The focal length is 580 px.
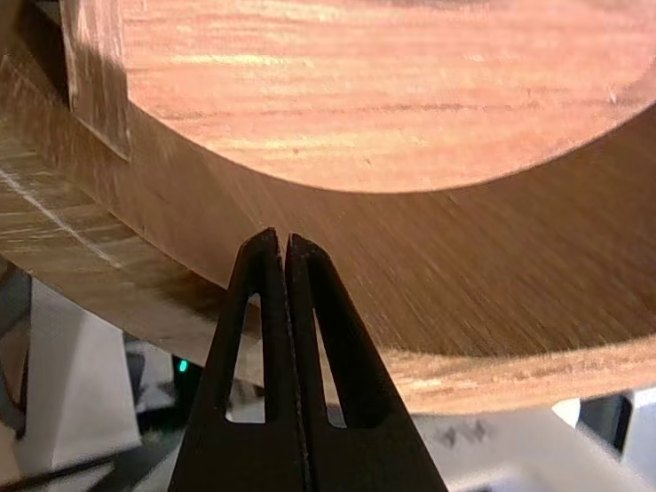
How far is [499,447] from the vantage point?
0.337 m

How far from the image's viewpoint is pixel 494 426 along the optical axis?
35.0 cm

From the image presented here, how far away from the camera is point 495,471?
324 mm

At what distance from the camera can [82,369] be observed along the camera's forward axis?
1.751ft

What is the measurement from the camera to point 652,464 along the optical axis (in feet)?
1.307

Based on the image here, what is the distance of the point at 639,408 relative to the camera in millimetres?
378

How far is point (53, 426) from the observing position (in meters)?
0.556

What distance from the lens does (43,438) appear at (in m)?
0.565

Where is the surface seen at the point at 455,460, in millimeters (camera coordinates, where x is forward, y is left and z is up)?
(326, -68, -118)

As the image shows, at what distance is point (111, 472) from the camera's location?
29.9 cm
